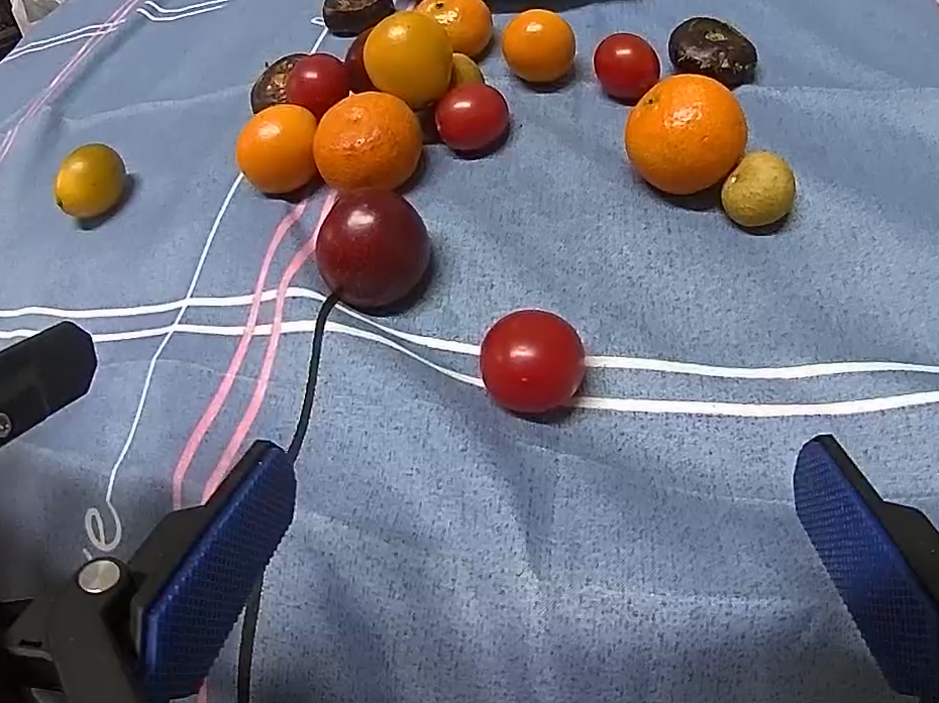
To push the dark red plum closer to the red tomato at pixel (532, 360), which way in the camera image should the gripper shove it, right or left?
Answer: right
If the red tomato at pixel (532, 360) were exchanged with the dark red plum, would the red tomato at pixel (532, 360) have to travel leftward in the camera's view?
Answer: yes
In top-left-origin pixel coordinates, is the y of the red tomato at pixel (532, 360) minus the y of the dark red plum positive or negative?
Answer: positive
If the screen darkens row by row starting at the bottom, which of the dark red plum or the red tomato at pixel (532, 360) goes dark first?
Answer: the red tomato
